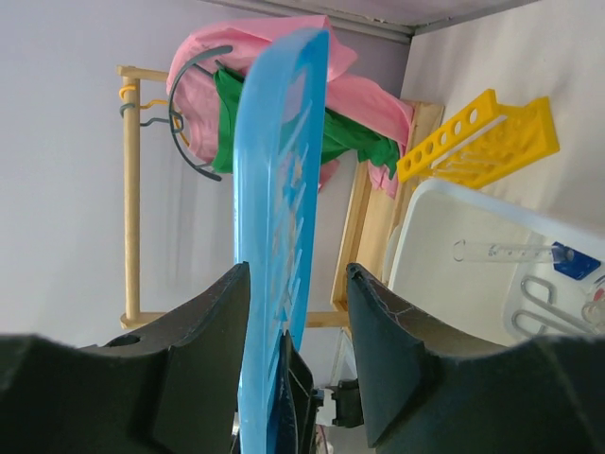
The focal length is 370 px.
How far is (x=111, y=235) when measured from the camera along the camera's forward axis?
2.757ft

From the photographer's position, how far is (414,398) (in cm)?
6.3

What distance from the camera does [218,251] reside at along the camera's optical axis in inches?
36.78

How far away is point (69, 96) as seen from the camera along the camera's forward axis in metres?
0.733

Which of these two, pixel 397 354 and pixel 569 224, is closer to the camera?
pixel 397 354

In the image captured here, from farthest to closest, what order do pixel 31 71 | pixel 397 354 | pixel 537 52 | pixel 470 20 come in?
pixel 31 71, pixel 470 20, pixel 537 52, pixel 397 354

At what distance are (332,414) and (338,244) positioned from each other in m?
0.438

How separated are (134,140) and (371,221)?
57.0cm

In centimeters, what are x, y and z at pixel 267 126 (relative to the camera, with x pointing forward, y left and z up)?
(14.4, 1.4, 4.0)

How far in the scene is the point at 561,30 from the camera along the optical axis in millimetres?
465

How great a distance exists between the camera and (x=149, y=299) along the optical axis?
3.056ft

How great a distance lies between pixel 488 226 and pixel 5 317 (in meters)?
1.022

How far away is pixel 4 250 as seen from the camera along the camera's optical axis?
0.798 meters

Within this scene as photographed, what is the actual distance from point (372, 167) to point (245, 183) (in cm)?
78.2

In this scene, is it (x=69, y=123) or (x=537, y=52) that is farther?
(x=69, y=123)

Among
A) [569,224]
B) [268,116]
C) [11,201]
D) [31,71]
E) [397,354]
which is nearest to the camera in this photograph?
[397,354]

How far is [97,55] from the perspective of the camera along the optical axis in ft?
2.365

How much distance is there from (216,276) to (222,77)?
0.537 m

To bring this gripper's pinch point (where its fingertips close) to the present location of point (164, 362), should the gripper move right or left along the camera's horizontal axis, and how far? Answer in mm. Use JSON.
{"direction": "left", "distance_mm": 19}

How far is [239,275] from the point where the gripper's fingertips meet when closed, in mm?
31

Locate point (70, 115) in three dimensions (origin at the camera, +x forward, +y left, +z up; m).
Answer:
(0.743, 0.472, 0.228)

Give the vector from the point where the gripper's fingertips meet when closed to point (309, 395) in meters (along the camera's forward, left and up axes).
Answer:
(0.226, -0.009, -0.155)

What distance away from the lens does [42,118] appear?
2.408 feet

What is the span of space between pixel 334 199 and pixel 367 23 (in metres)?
0.412

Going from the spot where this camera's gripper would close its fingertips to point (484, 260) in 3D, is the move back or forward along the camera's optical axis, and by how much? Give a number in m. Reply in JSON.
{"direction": "forward", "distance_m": 0.236}

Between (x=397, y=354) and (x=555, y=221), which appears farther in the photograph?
(x=555, y=221)

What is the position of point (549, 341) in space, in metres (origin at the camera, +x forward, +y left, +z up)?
(0.035, -0.024, -0.011)
